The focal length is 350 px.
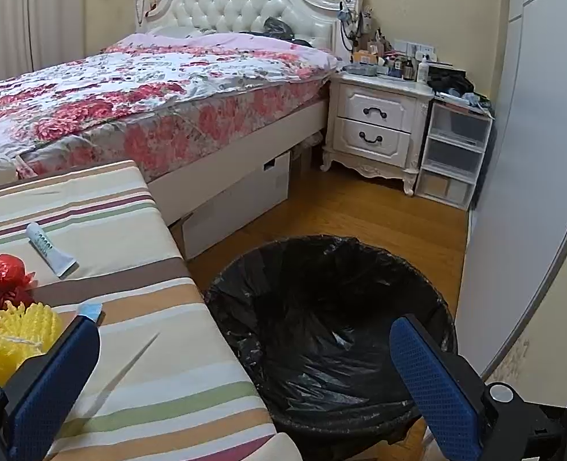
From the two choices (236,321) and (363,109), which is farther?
(363,109)

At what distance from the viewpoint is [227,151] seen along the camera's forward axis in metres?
1.155

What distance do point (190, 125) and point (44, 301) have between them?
0.801m

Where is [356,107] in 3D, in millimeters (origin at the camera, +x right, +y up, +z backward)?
(379, 616, -1694)

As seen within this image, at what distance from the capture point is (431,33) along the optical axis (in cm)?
168.4

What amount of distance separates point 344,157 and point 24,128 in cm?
156.7

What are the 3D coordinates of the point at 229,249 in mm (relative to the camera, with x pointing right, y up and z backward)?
(-204, -71, -1335)

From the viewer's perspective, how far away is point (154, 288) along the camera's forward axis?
0.264m

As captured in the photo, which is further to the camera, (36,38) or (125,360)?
(36,38)

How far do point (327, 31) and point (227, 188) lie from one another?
1327 mm

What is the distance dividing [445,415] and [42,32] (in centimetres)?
336.3

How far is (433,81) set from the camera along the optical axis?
1568mm

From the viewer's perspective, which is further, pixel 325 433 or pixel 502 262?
pixel 502 262

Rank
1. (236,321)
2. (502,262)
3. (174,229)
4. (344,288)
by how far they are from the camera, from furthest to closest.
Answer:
1. (174,229)
2. (502,262)
3. (344,288)
4. (236,321)

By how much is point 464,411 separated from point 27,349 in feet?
0.664

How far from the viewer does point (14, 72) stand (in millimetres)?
2039

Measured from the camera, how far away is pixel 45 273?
0.262m

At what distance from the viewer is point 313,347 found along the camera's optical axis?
1.474ft

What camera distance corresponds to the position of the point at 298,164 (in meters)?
1.797

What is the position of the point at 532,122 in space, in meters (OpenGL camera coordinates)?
(0.625, 0.255, -0.688)

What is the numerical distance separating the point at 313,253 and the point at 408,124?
4.608ft

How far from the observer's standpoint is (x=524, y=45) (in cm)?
83.4

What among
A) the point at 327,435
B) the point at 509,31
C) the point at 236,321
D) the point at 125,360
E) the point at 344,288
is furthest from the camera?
the point at 509,31
